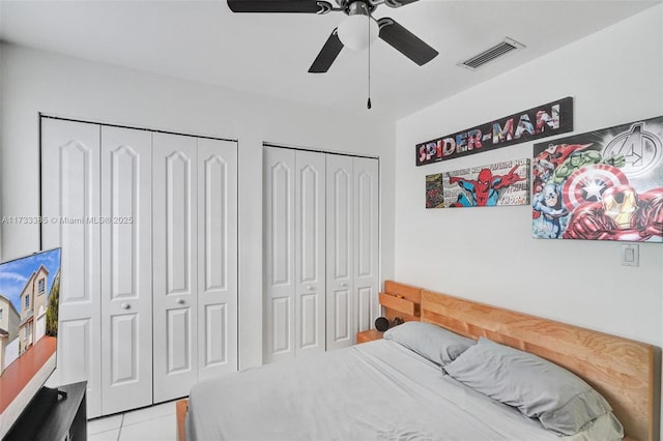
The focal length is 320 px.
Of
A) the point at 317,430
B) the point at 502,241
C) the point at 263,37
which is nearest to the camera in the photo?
the point at 317,430

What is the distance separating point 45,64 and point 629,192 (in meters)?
3.70

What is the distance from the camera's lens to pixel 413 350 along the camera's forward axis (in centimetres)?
242

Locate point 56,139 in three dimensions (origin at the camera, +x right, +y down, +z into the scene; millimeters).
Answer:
(-1926, -569, 2213)

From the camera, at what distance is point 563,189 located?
200 cm

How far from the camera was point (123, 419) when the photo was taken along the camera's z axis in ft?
7.69

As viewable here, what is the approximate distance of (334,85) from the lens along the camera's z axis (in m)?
2.65

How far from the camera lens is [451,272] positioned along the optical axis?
9.27ft

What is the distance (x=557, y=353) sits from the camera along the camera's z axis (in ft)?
6.34

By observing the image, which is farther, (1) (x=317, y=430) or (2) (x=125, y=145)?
(2) (x=125, y=145)

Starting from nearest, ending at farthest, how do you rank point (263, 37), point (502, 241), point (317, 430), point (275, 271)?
point (317, 430), point (263, 37), point (502, 241), point (275, 271)

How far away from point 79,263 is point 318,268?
1933 millimetres

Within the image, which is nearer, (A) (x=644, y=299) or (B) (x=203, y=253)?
(A) (x=644, y=299)

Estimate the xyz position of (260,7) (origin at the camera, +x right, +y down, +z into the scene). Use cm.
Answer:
(-29, -86, 127)

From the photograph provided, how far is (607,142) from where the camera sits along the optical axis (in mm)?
1811

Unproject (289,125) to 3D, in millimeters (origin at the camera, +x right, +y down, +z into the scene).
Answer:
(-399, -902, 3006)

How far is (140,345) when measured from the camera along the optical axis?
2.45 meters

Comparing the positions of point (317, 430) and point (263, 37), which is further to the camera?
point (263, 37)

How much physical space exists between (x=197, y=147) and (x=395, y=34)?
187cm

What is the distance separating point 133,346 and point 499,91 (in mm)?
3440

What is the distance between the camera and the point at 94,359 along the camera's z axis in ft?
7.59

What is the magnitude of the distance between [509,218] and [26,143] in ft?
11.2

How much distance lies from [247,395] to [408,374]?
1.03 meters
